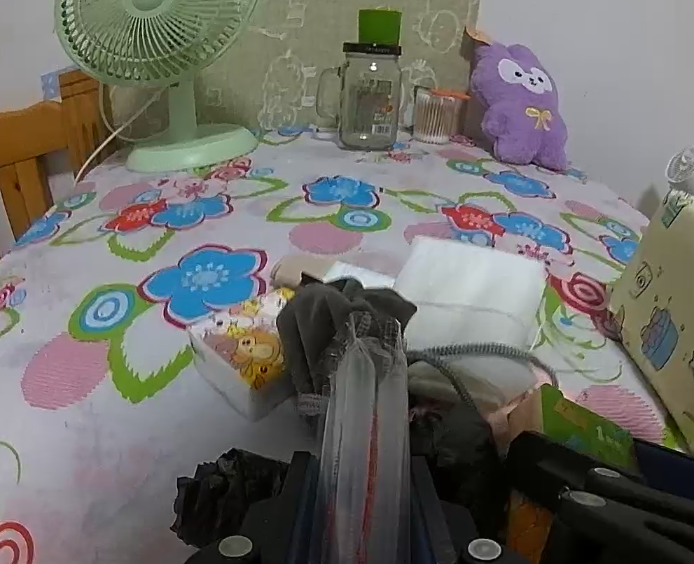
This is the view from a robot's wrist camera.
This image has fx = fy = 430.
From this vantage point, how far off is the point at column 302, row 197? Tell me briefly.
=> Close to 386mm.
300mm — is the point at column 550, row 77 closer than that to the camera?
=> no
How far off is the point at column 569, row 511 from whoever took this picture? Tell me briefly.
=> Roughly 54mm.
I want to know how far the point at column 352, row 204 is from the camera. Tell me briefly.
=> I'd say 375mm.
